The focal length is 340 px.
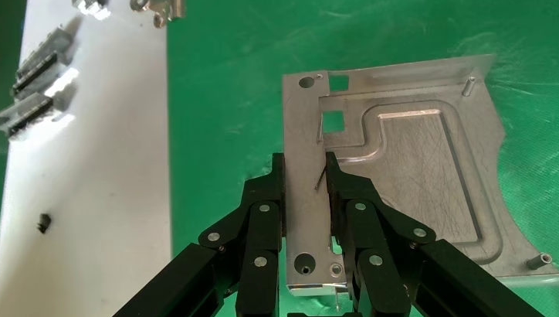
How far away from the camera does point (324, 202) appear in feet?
0.494

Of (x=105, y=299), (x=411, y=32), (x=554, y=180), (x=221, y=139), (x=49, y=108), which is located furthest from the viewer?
(x=49, y=108)

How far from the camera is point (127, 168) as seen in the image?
0.469 m

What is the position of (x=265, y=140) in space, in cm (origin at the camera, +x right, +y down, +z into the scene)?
(-1.1, -1.4, 25.7)

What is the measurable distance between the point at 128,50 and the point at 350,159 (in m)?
0.465

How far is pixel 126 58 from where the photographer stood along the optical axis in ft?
1.702

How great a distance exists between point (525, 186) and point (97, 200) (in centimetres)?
50.1

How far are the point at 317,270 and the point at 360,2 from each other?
203 mm

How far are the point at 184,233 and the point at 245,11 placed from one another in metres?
0.197

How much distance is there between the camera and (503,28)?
0.206 meters

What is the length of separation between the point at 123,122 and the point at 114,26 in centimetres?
18.0

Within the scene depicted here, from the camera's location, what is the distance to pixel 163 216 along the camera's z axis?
424 millimetres

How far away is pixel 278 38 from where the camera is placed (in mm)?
274

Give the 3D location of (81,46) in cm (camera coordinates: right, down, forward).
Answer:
(-34.0, -19.3, 57.3)

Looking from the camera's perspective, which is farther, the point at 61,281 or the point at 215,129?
the point at 61,281

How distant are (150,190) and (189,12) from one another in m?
0.234

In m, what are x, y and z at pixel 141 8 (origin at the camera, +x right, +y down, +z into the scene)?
(-0.144, -0.156, 0.349)

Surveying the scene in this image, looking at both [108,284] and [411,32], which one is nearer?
[411,32]

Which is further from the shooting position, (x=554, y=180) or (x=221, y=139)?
(x=221, y=139)

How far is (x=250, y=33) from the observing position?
287mm

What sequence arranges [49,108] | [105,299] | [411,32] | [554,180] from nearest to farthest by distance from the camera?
[554,180]
[411,32]
[105,299]
[49,108]

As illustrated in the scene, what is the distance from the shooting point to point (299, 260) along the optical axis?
14.0 centimetres

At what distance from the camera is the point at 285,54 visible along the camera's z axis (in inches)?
10.51
